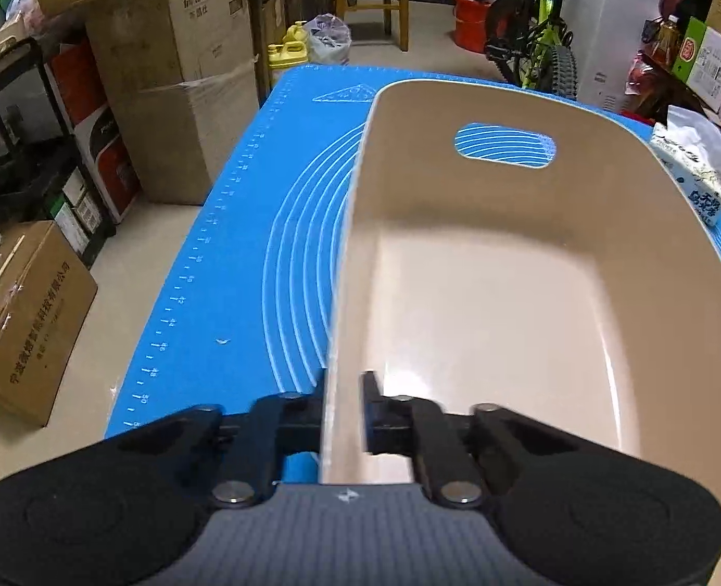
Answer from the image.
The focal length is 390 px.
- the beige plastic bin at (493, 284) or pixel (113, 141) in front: the beige plastic bin at (493, 284)
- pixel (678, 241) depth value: 18.5 centimetres
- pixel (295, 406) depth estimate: 10.3 centimetres
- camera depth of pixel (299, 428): 9.3 centimetres
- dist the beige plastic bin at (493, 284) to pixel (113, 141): 101.4 centimetres
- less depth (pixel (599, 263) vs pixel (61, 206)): pixel (599, 263)
